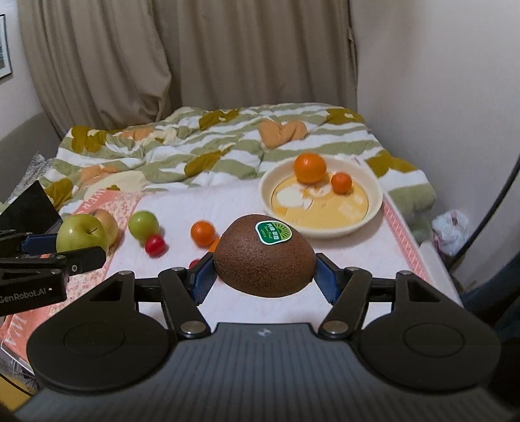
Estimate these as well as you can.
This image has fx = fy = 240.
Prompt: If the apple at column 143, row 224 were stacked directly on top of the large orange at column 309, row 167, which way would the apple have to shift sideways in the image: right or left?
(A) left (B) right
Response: B

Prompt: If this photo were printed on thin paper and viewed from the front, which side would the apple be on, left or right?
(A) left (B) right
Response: A

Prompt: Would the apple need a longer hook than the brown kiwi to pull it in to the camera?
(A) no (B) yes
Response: B

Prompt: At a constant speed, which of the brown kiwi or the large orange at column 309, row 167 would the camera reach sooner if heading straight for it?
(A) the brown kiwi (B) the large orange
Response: A

